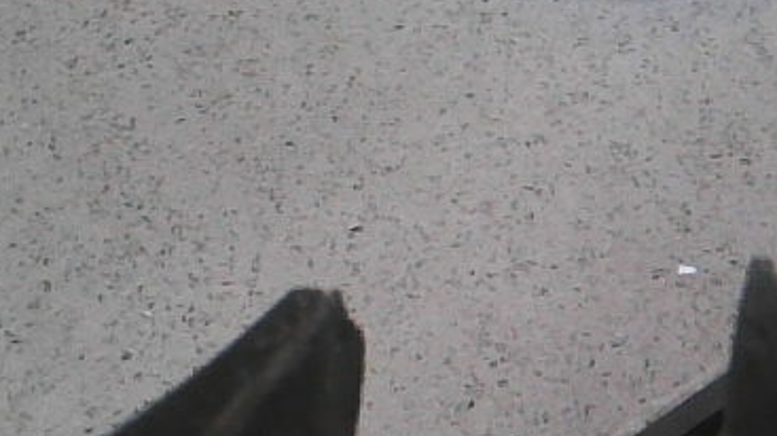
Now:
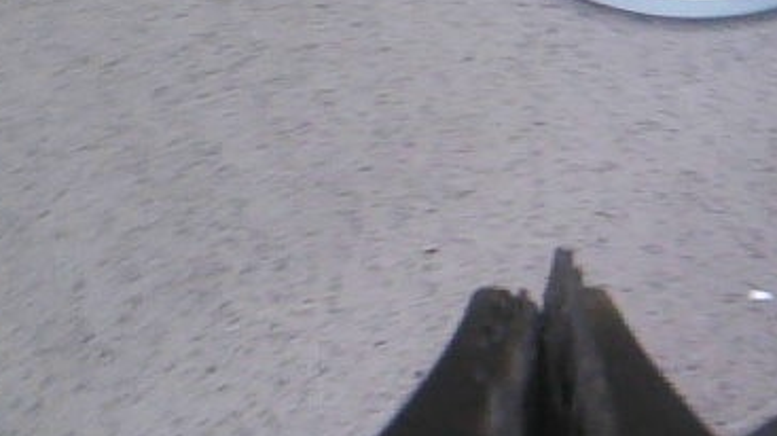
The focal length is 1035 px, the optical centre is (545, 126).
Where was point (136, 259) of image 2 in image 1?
[49, 237]
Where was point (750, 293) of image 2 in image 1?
[677, 267]
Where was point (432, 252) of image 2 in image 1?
[357, 231]
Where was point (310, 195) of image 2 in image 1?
[231, 170]
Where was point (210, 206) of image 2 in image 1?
[127, 182]
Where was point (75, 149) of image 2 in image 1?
out of view
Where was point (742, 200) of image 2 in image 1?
[671, 174]
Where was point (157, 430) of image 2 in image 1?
[71, 415]
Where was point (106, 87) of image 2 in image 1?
[18, 56]
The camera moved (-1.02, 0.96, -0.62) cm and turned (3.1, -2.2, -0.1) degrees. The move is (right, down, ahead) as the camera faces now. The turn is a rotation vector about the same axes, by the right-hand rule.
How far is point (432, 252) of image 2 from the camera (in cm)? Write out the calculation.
Match in image 1: (357, 231)
Lens distortion: small
Corrected for the turn = (357, 231) rotated by (-3.1, 2.2, 0.1) degrees = (396, 287)
Parallax in x = 396 - 432 = -36 px
Pixels from centre = 396 - 545 = -149 px
Depth = (focal length * move right - pixels from centre * move ahead) / parallax = (1035 * (-1.02) - (-149) * (-0.62)) / (-36) = (-1055.7 - 92.38) / (-36) = -1148.08 / (-36) = 31.9 cm
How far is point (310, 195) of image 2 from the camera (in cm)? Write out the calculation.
Match in image 1: (231, 170)
Lens distortion: small
Corrected for the turn = (231, 170) rotated by (-3.1, 2.2, 0.1) degrees = (273, 225)
Parallax in x = 273 - 310 = -37 px
Pixels from centre = 273 - 545 = -272 px
Depth = (focal length * move right - pixels from centre * move ahead) / parallax = (1035 * (-1.02) - (-272) * (-0.62)) / (-37) = (-1055.7 - 168.64) / (-37) = -1224.34 / (-37) = 33.1 cm
